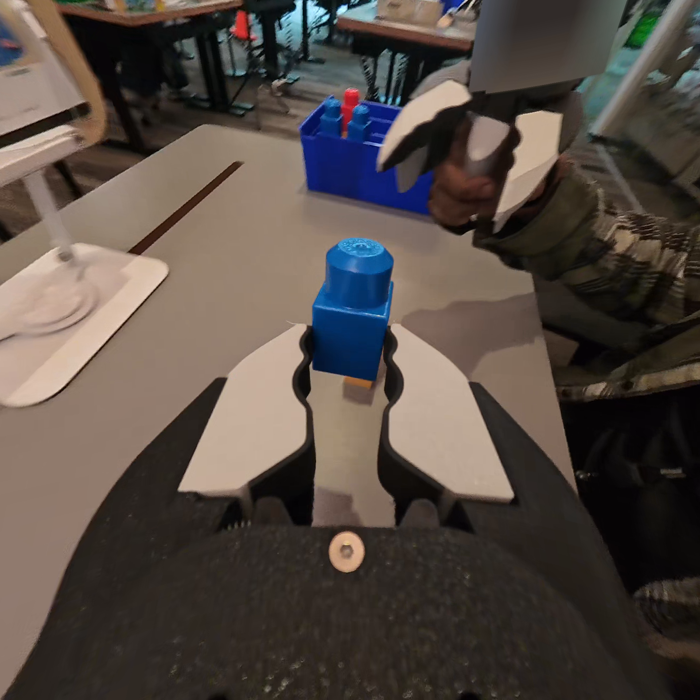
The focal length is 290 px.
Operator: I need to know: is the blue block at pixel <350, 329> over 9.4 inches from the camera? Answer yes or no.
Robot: no
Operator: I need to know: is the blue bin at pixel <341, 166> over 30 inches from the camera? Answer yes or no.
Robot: no
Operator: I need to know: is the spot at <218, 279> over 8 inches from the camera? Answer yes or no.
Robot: yes
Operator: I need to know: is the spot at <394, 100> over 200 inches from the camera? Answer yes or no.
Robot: no
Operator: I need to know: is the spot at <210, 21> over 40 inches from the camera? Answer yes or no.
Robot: yes
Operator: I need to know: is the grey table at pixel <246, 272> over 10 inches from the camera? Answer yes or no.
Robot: yes
